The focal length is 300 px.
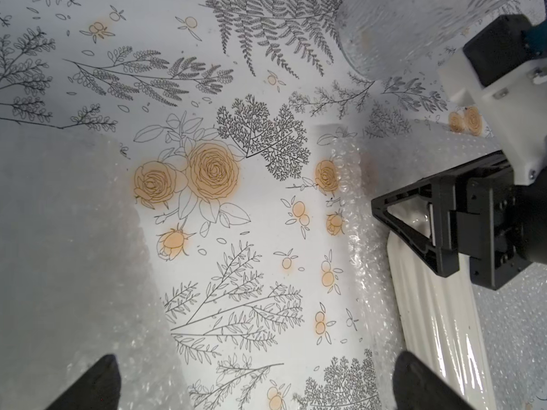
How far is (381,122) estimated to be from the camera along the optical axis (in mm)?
310

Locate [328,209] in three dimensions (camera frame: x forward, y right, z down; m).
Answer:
(0.266, 0.046, 0.003)

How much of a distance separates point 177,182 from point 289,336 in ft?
0.449

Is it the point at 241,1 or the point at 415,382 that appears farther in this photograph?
the point at 241,1

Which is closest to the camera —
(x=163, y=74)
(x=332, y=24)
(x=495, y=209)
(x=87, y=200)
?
(x=87, y=200)

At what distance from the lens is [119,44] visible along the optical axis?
18.8 cm

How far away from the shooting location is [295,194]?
0.820ft

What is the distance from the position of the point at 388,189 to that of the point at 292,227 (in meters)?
0.118

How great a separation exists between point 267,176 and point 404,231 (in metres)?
0.113

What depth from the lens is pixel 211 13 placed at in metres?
0.224

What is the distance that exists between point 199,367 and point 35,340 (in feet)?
0.395

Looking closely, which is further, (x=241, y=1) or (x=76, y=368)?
(x=241, y=1)

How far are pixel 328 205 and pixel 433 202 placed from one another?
0.083 metres

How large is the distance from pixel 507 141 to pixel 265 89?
6.35 inches

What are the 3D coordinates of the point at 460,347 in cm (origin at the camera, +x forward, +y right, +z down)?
(27.4, 15.8, 11.4)

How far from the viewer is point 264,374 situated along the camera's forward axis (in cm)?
22.3

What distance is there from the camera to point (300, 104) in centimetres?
26.0

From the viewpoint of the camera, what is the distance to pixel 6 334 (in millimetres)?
94

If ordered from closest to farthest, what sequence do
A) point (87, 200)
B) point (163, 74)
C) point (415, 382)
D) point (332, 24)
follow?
point (415, 382), point (87, 200), point (163, 74), point (332, 24)

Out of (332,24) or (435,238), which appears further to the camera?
(332,24)

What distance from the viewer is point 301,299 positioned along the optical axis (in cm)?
24.5

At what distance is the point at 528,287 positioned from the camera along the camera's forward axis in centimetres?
43.1

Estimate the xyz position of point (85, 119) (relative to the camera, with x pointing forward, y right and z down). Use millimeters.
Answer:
(175, -114, -49)
